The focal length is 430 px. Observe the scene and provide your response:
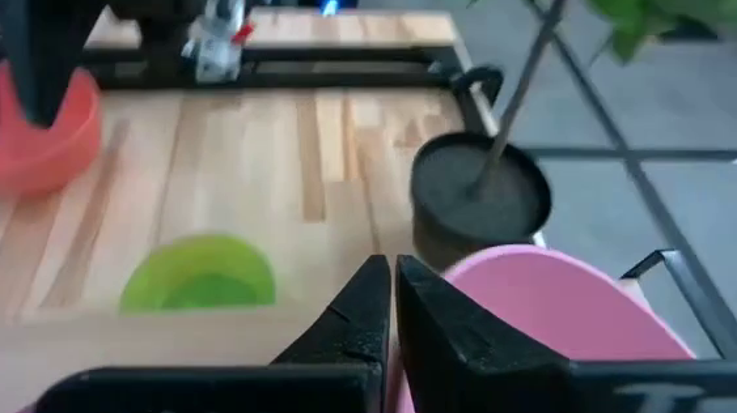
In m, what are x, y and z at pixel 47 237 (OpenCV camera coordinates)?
(-0.308, 0.030, 0.399)

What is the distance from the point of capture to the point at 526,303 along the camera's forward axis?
260mm

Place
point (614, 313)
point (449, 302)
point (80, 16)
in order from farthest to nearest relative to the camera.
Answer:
point (614, 313)
point (80, 16)
point (449, 302)

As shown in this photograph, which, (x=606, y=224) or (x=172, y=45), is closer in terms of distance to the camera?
(x=172, y=45)

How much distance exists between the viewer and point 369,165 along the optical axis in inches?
19.77

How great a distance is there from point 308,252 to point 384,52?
33.9cm

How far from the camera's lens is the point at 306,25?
660 millimetres

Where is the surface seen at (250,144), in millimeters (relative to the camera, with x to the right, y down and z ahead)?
(-139, -73, 500)

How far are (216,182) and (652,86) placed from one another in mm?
2257

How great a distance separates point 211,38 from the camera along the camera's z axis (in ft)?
1.793

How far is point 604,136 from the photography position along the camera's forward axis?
179.4 cm

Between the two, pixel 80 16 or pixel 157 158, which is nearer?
pixel 80 16

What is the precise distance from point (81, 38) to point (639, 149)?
2.005 meters

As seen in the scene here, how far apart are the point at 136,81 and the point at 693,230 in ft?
5.806

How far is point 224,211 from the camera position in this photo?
0.441 metres

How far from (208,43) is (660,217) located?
1.633 m

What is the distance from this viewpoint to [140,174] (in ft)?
1.495

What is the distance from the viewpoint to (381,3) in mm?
2267

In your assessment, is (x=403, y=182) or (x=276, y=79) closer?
(x=403, y=182)

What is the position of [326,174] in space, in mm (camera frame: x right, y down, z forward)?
(-48, -36, 486)

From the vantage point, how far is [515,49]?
83.84 inches

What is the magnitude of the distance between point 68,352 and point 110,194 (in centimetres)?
27.2

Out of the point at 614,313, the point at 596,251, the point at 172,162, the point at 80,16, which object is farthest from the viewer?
the point at 596,251
